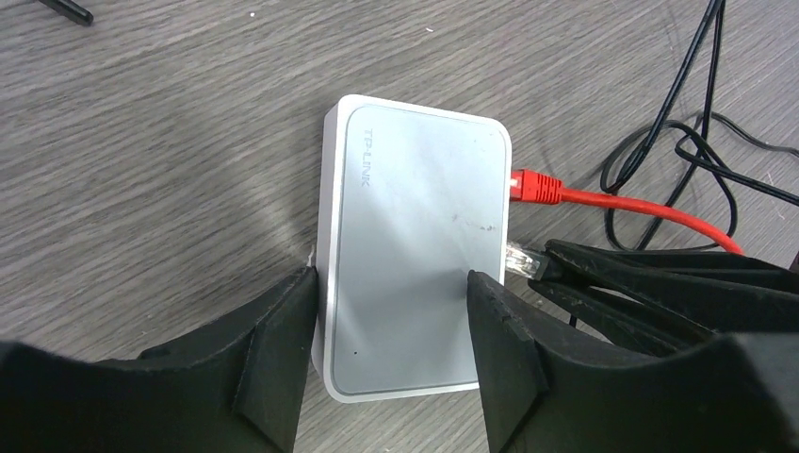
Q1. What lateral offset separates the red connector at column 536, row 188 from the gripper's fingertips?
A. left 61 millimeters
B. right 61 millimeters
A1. B

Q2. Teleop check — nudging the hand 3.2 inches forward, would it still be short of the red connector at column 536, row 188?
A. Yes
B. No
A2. B

